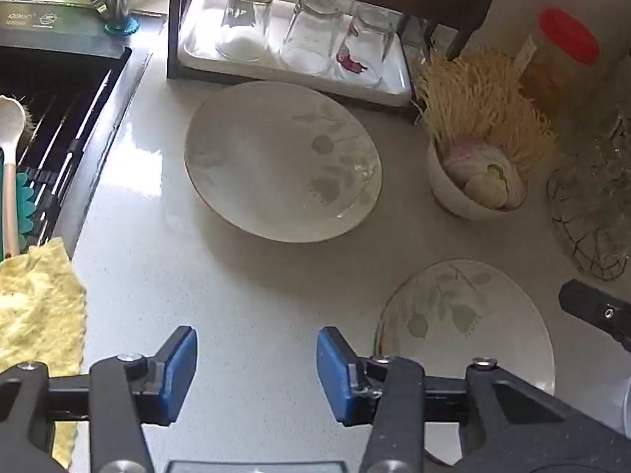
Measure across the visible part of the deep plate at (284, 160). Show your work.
Real size ≈ 18.4 cm
Edge pixels: (187, 132), (379, 192)
Size in the image = √((379 - 187)² + (192 - 132)²) = 201 px
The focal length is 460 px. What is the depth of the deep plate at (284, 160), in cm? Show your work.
Depth = focal length × real size / size in the image = 460 × 18.4 / 201 = 42.1 cm
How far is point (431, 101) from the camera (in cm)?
40.7
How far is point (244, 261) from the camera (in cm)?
38.9
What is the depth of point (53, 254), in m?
0.354
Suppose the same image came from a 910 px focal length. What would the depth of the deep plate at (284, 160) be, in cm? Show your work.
Depth = focal length × real size / size in the image = 910 × 18.4 / 201 = 83.3 cm
